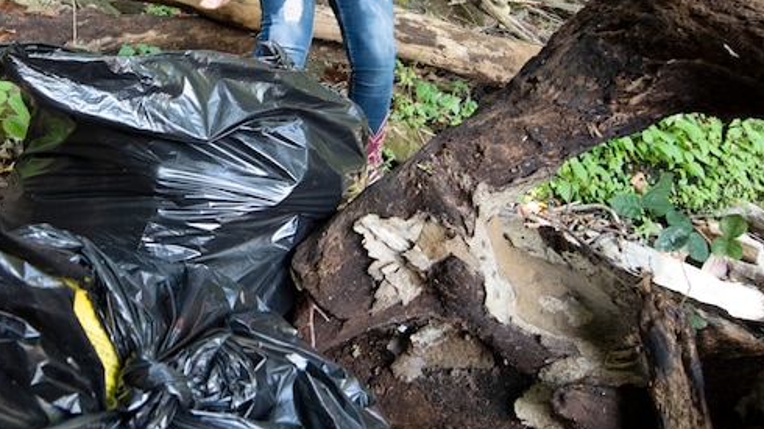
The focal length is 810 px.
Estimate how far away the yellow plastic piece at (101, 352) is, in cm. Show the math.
Edges: (75, 287), (116, 403)
True span ~ 19.7 cm
Span in pixels = sqrt((116 - 75)**2 + (403 - 287)**2) = 123 px
Depth = focal length * true span / span in pixels = 810 * 19.7 / 123 = 129.7 cm
